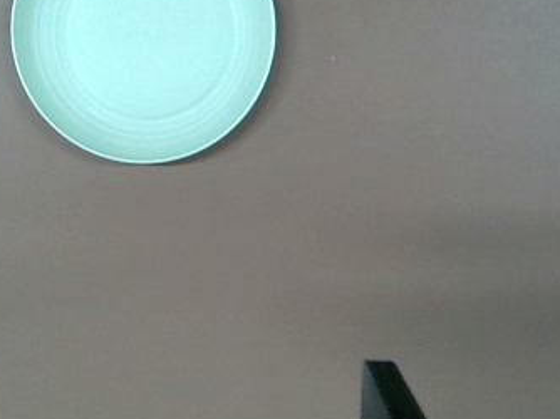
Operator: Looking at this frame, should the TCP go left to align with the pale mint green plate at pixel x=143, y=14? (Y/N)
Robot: Y
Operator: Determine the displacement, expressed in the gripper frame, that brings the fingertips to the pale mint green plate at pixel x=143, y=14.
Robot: 5.3 cm to the left, 12.0 cm up, 42.2 cm forward
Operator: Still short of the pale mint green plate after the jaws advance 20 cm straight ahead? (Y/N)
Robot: Y
